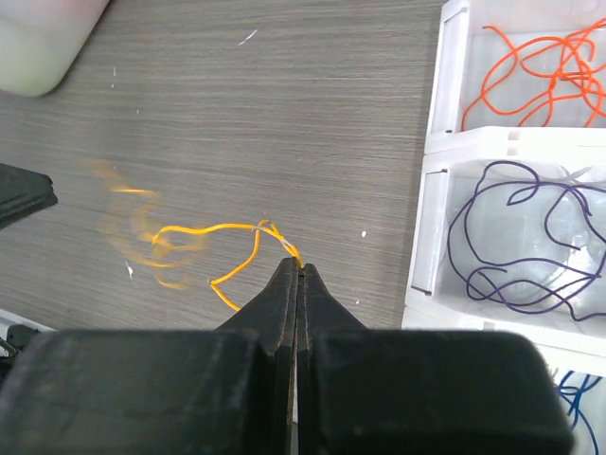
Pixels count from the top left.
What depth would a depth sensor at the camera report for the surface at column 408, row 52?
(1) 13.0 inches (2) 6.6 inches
(1)
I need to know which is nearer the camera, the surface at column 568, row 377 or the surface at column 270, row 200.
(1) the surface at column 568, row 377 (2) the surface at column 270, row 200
(1)
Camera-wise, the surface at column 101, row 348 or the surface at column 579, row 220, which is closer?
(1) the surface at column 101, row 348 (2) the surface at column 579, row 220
(1)
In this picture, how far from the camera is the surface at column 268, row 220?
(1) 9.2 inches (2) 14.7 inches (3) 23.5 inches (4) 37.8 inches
(2)
